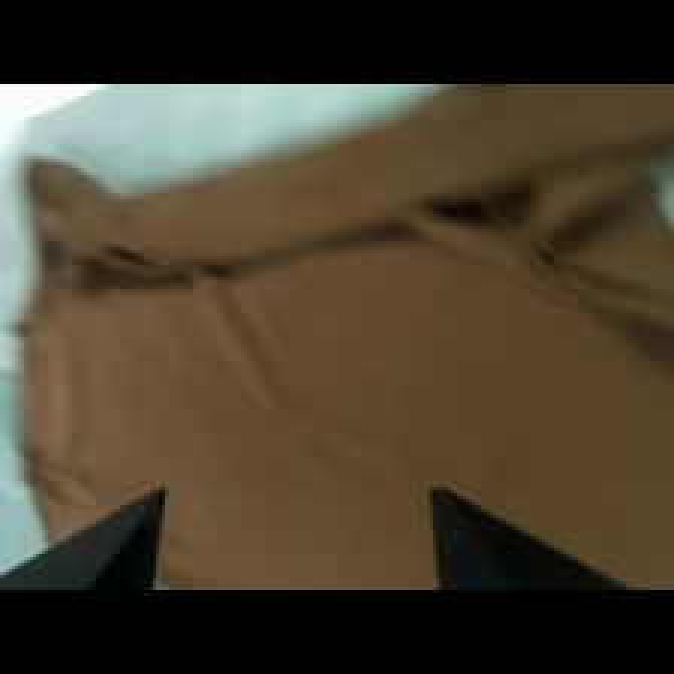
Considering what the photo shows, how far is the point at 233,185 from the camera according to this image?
47.4cm

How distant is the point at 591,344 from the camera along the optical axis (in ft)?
1.015

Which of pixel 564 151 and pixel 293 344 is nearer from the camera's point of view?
pixel 564 151

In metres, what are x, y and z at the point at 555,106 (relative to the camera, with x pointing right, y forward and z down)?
(0.117, 0.307, -0.119)

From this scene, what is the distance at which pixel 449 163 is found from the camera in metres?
0.349

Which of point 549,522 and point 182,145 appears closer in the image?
point 549,522

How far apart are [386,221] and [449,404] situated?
0.354 ft

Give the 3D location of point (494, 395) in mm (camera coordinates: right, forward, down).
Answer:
(101, 344, 11)

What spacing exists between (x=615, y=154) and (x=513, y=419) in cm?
12.6

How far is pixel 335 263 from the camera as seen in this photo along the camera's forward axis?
0.417 metres

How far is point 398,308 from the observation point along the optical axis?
15.18 inches

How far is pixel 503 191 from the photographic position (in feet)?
1.083

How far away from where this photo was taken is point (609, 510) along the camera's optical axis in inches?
12.00

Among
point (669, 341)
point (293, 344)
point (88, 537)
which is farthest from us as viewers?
point (293, 344)

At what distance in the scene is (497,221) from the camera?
33.6 centimetres

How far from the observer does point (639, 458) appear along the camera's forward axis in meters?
0.295

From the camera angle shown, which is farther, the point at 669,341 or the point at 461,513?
the point at 669,341

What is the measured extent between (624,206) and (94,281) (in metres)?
0.395

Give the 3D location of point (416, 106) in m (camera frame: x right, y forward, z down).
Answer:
(0.065, 0.362, -0.140)

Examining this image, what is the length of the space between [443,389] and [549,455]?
66 millimetres

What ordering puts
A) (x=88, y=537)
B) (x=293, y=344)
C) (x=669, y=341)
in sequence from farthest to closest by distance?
1. (x=293, y=344)
2. (x=669, y=341)
3. (x=88, y=537)

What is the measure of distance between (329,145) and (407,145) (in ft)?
0.191

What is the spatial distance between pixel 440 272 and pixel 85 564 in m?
0.269
